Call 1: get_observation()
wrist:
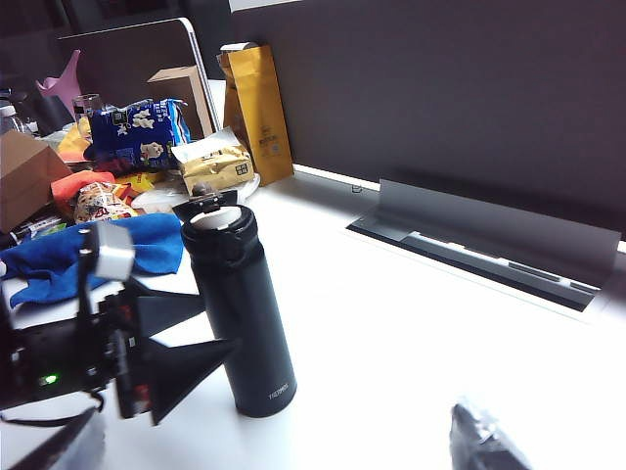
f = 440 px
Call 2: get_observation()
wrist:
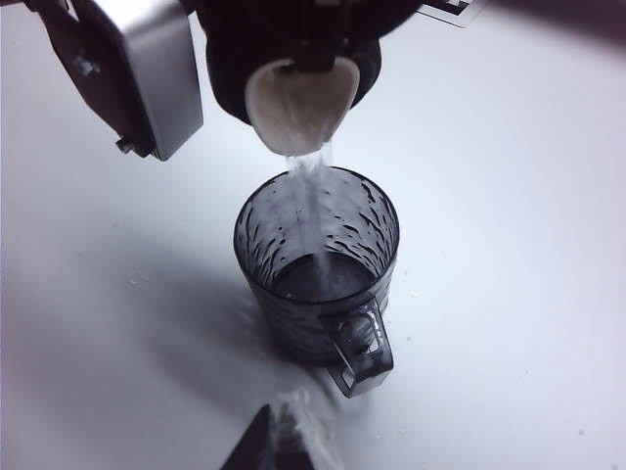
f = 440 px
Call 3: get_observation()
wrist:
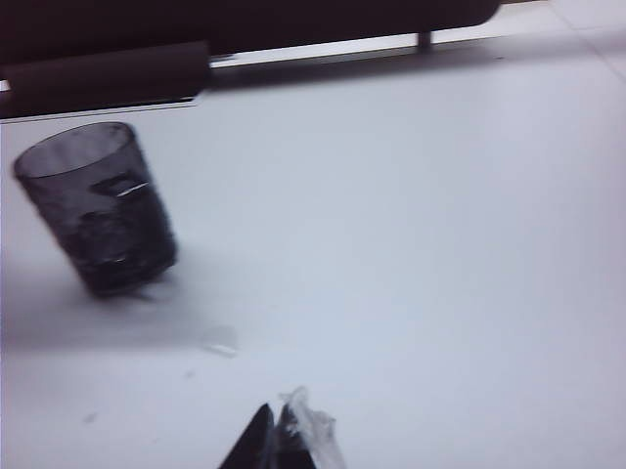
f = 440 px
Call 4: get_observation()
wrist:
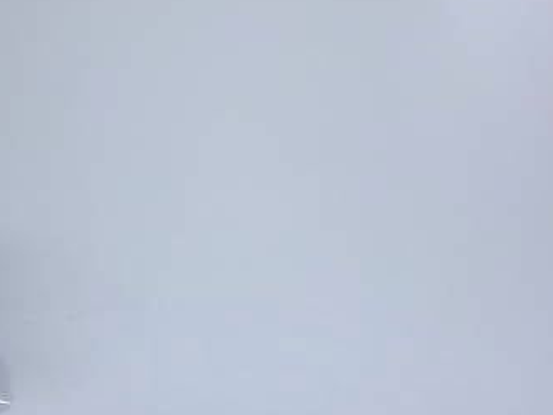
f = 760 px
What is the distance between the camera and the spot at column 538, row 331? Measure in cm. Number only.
26
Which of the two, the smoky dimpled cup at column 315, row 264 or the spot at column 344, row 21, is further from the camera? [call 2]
smoky dimpled cup at column 315, row 264
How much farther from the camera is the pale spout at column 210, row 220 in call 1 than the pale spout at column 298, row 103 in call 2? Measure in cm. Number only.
21
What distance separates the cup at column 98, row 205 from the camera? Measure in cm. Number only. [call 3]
28
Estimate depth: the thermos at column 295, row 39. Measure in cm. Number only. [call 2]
13
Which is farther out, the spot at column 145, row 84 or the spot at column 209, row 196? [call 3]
spot at column 145, row 84
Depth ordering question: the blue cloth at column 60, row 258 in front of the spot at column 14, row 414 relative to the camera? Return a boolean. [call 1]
False
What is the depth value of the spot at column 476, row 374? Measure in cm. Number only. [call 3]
23
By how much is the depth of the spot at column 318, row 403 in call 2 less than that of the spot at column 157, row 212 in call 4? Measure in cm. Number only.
7
